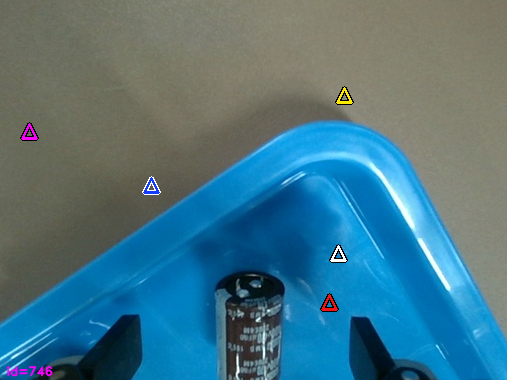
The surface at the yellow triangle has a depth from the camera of 0.151 meters.
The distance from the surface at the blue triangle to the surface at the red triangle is 0.102 meters.
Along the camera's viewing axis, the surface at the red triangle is 0.173 meters out.
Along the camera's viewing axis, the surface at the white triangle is 0.166 meters out.
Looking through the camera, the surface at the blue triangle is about 0.159 meters away.
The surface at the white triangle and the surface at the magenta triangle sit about 0.146 meters from each other.
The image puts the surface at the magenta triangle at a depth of 0.153 meters.
